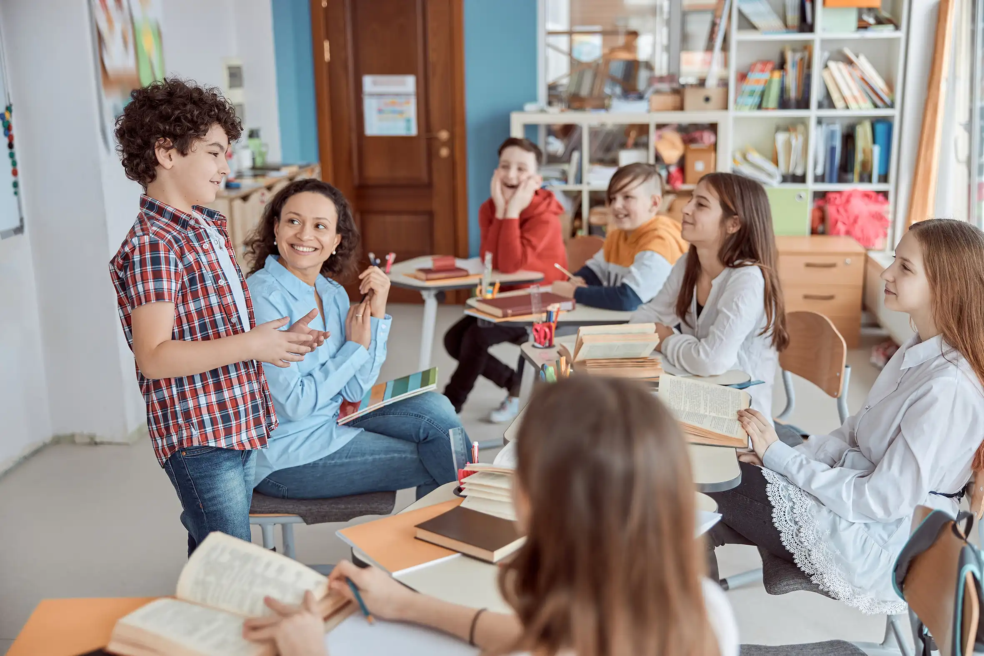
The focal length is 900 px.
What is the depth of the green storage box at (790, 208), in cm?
556.6
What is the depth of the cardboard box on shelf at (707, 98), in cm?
544.1
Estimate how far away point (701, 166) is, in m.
5.453
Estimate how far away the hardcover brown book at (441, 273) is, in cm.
378.9
